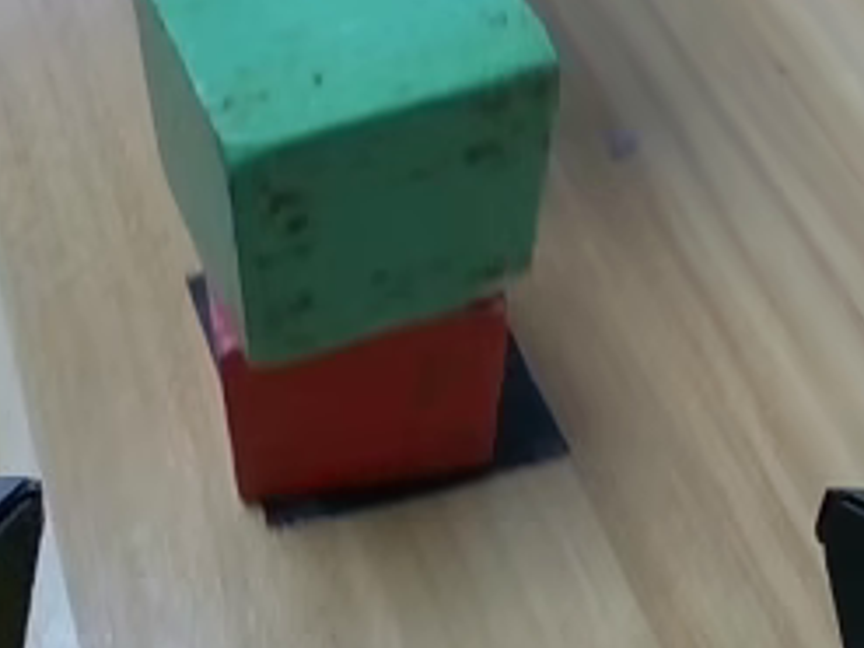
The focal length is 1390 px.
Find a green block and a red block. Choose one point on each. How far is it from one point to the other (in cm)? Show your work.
Green block: at (344, 117), depth ≈ 14.8 cm
Red block: at (372, 408), depth ≈ 20.0 cm
Difference in the image plane ≈ 2.9 cm
Depth difference = 20.0 - 14.8 = 5.2 cm
Total distance = √(difference in the image plane² + depth difference²) = √(2.9² + 5.2²) = 6.0 cm
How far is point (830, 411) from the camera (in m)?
0.220
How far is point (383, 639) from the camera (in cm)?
20.2
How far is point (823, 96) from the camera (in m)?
0.259
